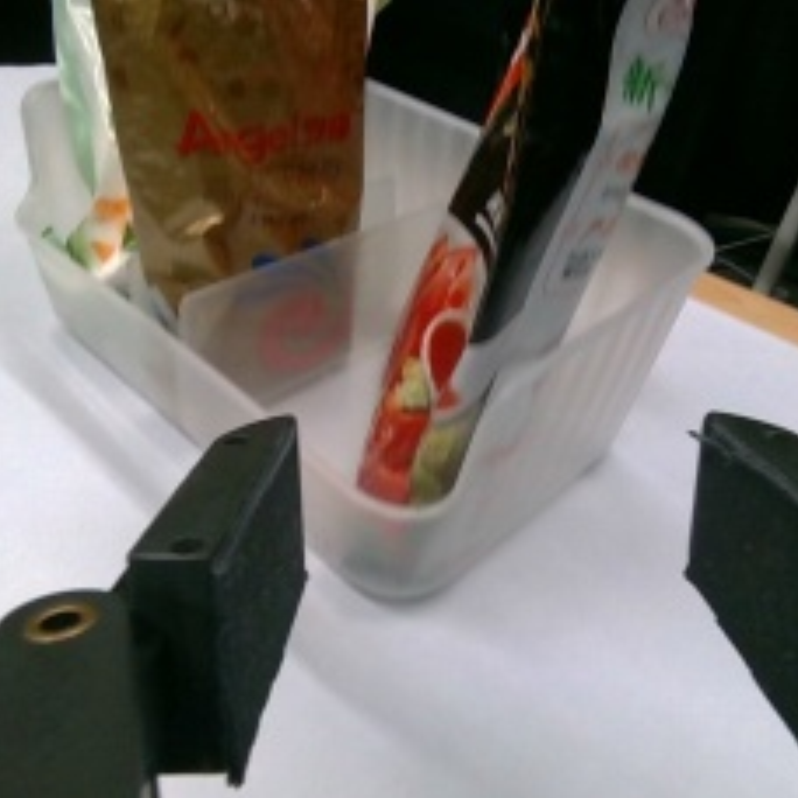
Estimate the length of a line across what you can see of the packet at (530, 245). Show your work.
True size ≈ 3.7 cm
Edge pixels: (449, 211), (591, 271)
Size in pixels = √((591 − 449)² + (271 − 211)²) = 154 px
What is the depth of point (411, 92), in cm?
155.9
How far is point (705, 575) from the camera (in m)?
0.101
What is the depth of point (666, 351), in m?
0.361
